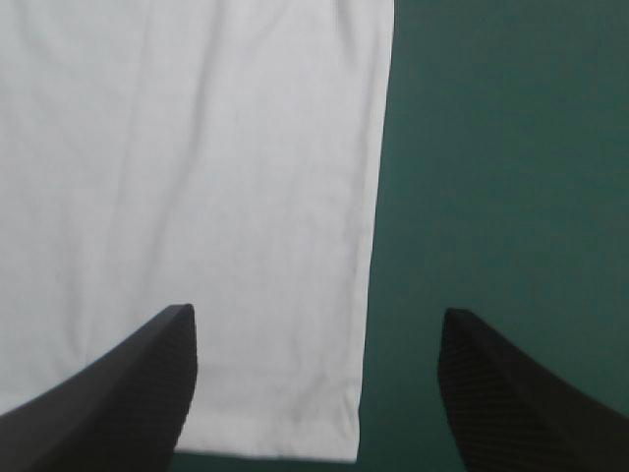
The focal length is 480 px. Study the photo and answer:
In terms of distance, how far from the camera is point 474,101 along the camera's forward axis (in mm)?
313

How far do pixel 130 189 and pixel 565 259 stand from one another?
0.909ft

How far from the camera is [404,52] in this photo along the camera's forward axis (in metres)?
0.312

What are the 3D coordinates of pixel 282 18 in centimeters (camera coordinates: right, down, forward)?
(-1.9, -12.2, 30.5)

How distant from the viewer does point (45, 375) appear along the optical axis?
289 millimetres

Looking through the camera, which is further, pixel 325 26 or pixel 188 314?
pixel 325 26

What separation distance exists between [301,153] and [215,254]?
0.267ft

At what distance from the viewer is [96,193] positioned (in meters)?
0.295

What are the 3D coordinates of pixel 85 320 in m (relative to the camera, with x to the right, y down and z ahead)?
(-0.136, 0.064, 0.292)

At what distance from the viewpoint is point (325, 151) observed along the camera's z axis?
304 mm

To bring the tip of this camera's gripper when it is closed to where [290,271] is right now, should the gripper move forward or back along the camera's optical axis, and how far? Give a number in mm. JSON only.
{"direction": "forward", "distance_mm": 175}

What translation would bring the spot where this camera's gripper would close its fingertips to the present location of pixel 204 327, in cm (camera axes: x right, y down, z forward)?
(-6.6, 3.6, 16.7)

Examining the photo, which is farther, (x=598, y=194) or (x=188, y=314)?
(x=598, y=194)

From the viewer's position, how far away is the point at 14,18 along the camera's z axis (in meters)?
0.296

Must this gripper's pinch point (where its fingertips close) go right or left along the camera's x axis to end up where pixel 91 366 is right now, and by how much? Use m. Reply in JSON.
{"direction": "left", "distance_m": 0.041}

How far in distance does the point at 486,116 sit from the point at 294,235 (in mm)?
145

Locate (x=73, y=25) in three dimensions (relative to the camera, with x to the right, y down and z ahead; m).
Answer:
(-0.146, -0.114, 0.298)

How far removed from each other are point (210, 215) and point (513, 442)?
0.783ft

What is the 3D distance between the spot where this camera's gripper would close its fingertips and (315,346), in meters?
0.179

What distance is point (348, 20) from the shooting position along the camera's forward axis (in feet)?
1.008

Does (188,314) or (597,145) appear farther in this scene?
(597,145)

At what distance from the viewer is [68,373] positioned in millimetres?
290

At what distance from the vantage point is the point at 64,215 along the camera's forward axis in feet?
0.964

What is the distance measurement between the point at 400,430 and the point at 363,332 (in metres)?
0.065

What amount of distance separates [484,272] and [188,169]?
0.650ft
